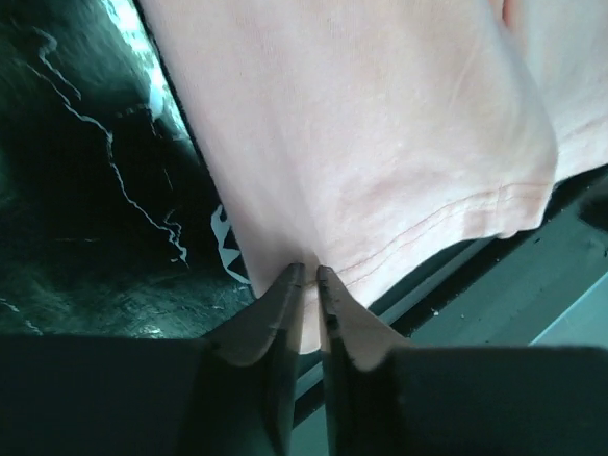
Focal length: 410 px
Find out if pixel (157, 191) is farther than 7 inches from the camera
no
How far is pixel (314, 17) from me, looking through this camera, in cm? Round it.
The depth is 11 centimetres.
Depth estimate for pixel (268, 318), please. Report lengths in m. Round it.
Close to 0.09 metres.
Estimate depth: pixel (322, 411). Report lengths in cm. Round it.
About 21 centimetres from the camera.
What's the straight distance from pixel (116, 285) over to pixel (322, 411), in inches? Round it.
My estimate is 5 inches.
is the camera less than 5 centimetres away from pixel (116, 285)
no
